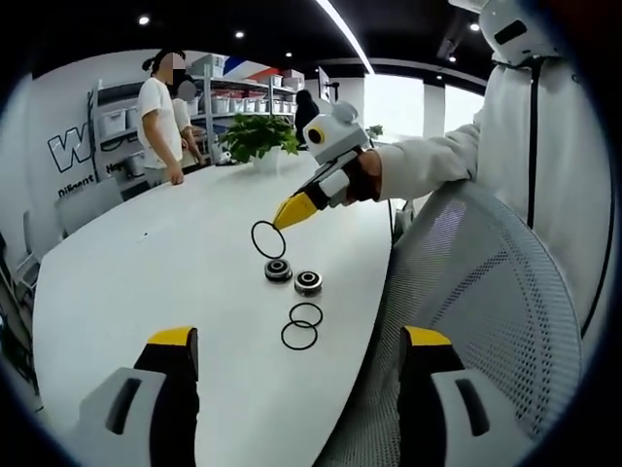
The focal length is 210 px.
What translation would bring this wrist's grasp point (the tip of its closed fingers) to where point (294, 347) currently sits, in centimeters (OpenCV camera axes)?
(-1.7, 7.1, 10.0)

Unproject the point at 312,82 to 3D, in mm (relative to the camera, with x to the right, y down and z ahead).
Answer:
(163, -4159, 4352)

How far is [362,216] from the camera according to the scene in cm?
51.0

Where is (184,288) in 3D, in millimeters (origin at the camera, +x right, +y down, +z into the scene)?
(-204, 85, 292)

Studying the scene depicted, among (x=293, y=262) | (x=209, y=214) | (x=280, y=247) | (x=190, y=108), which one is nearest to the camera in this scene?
(x=293, y=262)

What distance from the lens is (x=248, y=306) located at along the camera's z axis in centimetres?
26.9

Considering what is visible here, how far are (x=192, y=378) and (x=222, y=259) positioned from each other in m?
0.316

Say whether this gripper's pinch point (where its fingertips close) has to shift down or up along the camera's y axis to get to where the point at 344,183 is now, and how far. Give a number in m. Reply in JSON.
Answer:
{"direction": "up", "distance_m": 0.121}

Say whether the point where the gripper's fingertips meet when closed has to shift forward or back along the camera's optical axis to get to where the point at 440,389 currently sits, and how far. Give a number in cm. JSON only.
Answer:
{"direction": "back", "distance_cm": 6.8}

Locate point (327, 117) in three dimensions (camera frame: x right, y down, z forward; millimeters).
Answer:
(27, -157, 235)

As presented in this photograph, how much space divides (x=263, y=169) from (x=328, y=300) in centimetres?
80.3

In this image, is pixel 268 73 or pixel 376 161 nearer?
pixel 376 161

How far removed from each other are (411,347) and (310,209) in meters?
0.174

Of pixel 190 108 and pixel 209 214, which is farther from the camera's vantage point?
pixel 190 108

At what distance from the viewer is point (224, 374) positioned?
0.179m

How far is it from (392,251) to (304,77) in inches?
230.63

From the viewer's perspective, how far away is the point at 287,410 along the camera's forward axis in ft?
0.490

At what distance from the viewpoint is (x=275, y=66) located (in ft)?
11.423

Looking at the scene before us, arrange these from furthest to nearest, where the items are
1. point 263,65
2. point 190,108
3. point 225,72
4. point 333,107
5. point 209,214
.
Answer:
1. point 263,65
2. point 225,72
3. point 190,108
4. point 209,214
5. point 333,107

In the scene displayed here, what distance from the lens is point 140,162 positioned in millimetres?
1561

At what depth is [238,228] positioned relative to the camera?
468 mm

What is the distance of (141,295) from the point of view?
0.870 ft

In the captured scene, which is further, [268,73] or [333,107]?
[268,73]

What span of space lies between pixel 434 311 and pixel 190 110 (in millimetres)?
2698

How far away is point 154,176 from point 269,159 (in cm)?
74.5

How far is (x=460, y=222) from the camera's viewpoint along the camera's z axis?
22.8cm

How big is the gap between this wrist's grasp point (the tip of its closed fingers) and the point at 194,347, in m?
0.070
